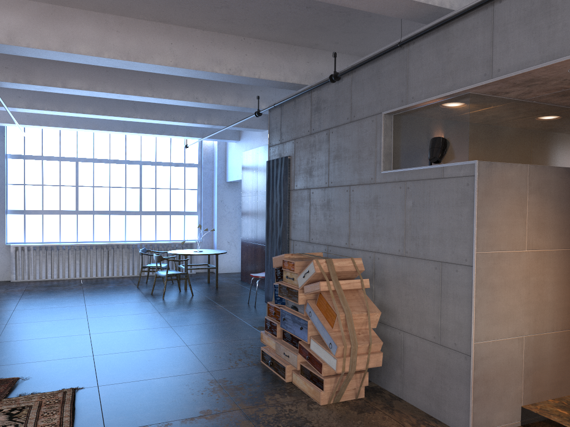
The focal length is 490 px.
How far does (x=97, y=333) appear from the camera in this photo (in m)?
6.84

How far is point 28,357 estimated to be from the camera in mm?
5716

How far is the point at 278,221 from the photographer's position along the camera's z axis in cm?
720

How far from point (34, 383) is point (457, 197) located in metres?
4.39

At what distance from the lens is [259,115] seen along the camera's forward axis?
7.79 metres

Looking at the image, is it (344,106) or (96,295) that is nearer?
(344,106)

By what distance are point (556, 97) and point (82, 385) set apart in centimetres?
509

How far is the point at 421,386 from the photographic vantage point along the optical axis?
4342mm

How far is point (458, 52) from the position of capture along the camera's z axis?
154 inches

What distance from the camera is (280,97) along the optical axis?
8539 millimetres

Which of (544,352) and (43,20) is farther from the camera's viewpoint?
(43,20)

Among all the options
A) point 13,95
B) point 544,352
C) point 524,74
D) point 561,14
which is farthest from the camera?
point 13,95

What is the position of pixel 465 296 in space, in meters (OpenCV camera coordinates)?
(1.25, 0.57, 3.85)

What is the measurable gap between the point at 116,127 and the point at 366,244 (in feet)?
26.5

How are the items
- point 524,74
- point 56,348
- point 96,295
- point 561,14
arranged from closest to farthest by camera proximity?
point 561,14 < point 524,74 < point 56,348 < point 96,295

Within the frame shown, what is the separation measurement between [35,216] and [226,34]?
27.2 ft

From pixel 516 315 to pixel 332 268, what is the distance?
1.59 metres

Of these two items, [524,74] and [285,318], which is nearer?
[524,74]

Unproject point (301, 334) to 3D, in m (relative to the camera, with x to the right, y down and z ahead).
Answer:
(-0.04, 1.08, 4.82)

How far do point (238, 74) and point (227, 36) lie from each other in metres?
0.48

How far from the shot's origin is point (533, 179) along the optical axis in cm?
402

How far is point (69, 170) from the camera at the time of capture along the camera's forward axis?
40.2ft

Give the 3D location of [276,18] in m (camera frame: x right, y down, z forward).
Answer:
(-0.34, -2.39, 5.70)
